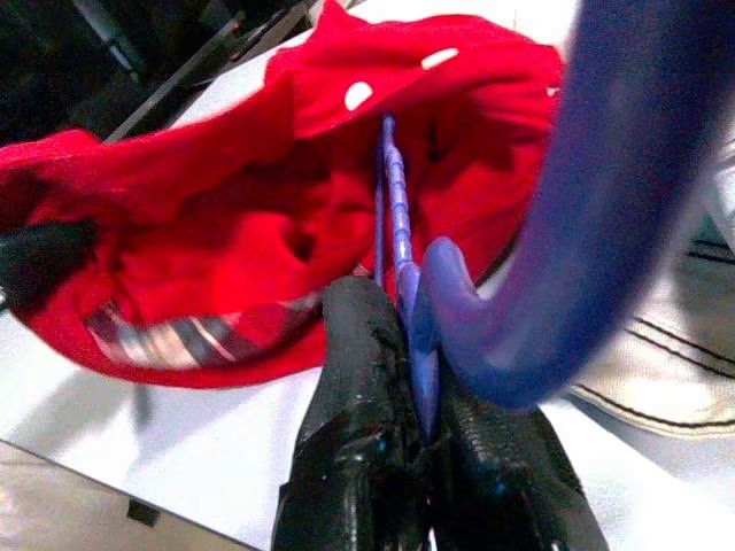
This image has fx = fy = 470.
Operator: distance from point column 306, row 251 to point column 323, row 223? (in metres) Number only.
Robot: 0.017
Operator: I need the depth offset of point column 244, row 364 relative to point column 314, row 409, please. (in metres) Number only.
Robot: 0.168
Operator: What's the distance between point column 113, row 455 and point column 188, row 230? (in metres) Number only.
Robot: 0.141
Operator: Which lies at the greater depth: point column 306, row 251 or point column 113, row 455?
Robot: point column 113, row 455
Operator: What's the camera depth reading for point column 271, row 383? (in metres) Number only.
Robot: 0.234
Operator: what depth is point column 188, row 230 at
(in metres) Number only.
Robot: 0.230
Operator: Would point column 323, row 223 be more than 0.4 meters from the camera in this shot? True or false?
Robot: False
